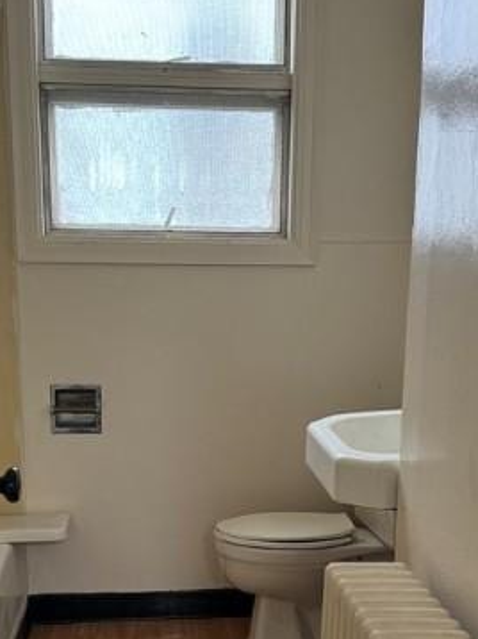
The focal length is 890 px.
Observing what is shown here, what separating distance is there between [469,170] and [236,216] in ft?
5.24

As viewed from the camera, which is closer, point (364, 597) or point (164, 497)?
point (364, 597)

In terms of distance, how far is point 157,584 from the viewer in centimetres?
309

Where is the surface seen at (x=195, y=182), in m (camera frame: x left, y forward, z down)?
(0.15, 3.10, -0.45)

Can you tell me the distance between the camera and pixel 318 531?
2.70 m

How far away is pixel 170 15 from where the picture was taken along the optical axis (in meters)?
3.06

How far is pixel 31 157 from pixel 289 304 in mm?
973

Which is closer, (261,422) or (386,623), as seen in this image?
(386,623)

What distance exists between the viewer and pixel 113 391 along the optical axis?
3023mm

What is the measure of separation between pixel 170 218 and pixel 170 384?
22.0 inches

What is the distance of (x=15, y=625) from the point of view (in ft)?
9.08

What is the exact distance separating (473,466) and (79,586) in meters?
1.95

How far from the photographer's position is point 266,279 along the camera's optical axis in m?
3.08

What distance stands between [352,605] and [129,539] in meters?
1.69

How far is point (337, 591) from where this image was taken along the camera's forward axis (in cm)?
159

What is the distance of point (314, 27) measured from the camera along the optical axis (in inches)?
119

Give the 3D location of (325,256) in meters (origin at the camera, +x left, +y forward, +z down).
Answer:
(-0.29, 3.10, -0.21)

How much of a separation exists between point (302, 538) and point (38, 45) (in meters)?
1.76

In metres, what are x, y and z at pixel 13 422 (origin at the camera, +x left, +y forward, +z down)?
(0.76, 2.98, 0.35)

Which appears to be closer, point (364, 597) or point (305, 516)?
point (364, 597)

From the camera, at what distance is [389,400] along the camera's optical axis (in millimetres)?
3159
